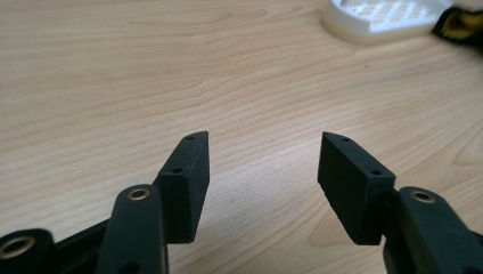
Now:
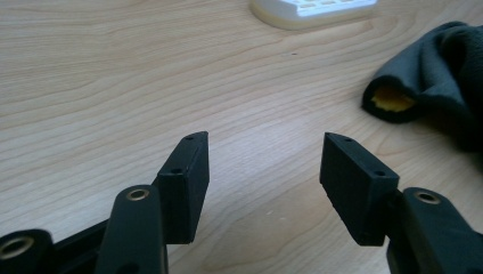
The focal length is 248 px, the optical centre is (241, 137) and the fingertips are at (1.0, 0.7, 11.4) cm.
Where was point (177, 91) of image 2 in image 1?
[268, 95]
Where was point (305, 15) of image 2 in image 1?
[376, 30]
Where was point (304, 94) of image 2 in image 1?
[380, 103]
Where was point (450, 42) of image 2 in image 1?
out of view
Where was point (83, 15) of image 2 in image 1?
[184, 27]
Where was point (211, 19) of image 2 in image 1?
[288, 33]
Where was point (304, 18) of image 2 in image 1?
[375, 33]
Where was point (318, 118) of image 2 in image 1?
[394, 126]
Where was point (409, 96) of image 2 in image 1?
out of view
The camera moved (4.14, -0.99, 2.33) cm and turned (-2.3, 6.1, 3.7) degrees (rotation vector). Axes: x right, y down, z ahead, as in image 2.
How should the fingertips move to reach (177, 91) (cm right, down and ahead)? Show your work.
Match in image 1: (268, 95)
Lens distortion: small
Corrected for the turn = (268, 95) rotated by (2.3, -6.1, -3.7) degrees = (239, 84)
Shift in x = 239 - 177 = 62 px
Pixels from centre = 239 - 241 = -2 px
Depth = (focal length × move right - pixels from centre × move ahead) / shift = (248 × 4.14 - (-2) × 2.33) / 62 = (1026.72 - (-4.66)) / 62 = 1031.38 / 62 = 16.6 cm
Right of the camera = (x - centre x) × depth / focal length = (177 - 241) × 16.6 / 248 = -4.3 cm
Down from the camera = (y - centre y) × depth / focal length = (91 - 137) × 16.6 / 248 = -3.1 cm
From the fingertips = (right, down, depth) - fingertips = (-4.3, -3.1, 16.6) - (1.0, 0.7, 11.4) = (-5.3, -3.8, 5.2) cm
Is that point where the fingertips would close? no
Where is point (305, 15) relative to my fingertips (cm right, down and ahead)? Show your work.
Match in image 1: (376, 30)
Lens distortion: small
Corrected for the turn = (376, 30) rotated by (2.3, -6.1, -3.7) degrees = (339, 16)
Shift in x = 339 - 305 = 34 px
Pixels from centre = 339 - 241 = 98 px
Depth = (focal length × move right - pixels from centre × move ahead) / shift = (248 × 4.14 - 98 × 2.33) / 34 = (1026.72 - 228.34) / 34 = 798.38 / 34 = 23.5 cm
Right of the camera = (x - centre x) × depth / focal length = (305 - 241) × 23.5 / 248 = 6.1 cm
Down from the camera = (y - centre y) × depth / focal length = (15 - 137) × 23.5 / 248 = -11.6 cm
From the fingertips = (right, down, depth) - fingertips = (6.1, -11.6, 23.5) - (1.0, 0.7, 11.4) = (5.1, -12.3, 12.1) cm
Is that point where the fingertips would close? no
